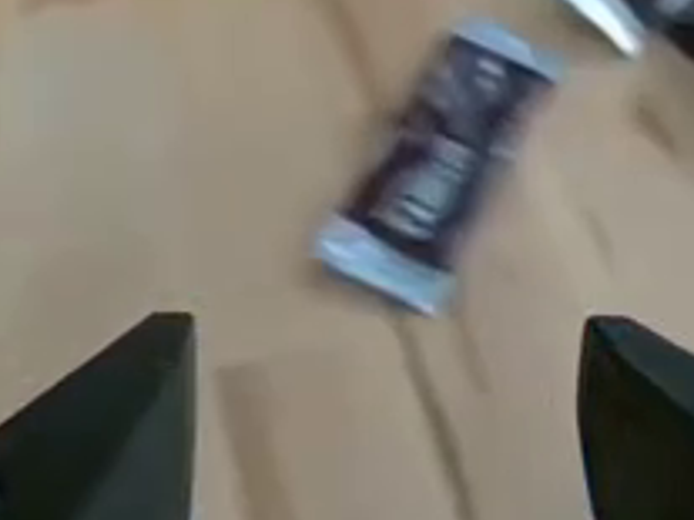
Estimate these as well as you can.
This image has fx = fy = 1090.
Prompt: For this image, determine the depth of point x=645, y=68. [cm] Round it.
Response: ~30 centimetres

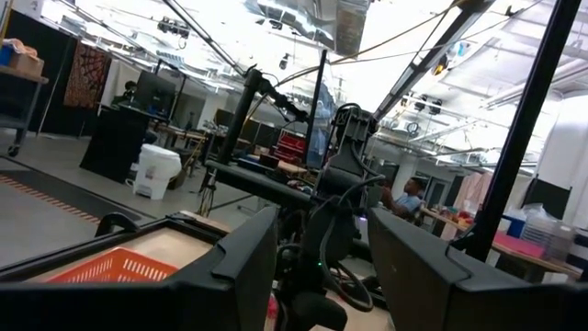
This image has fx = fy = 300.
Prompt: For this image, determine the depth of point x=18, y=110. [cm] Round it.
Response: ~368 centimetres

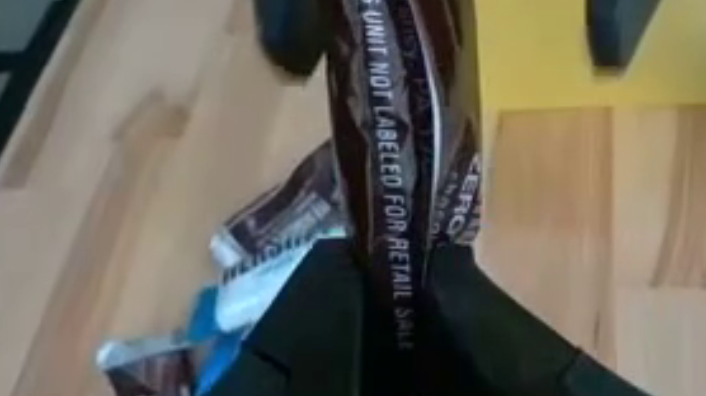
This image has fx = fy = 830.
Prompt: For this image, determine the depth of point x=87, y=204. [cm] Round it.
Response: ~35 centimetres

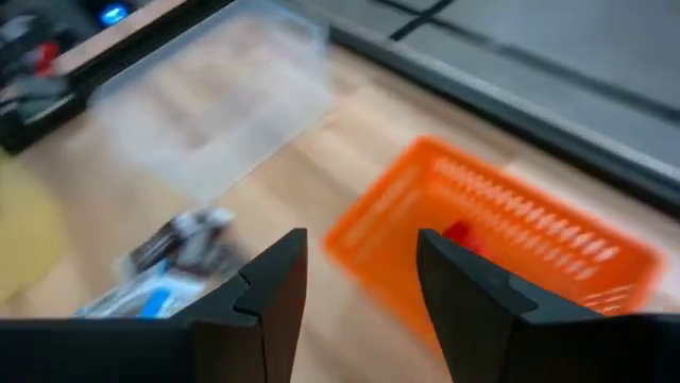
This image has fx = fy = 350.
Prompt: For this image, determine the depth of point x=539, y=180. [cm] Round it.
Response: ~27 centimetres

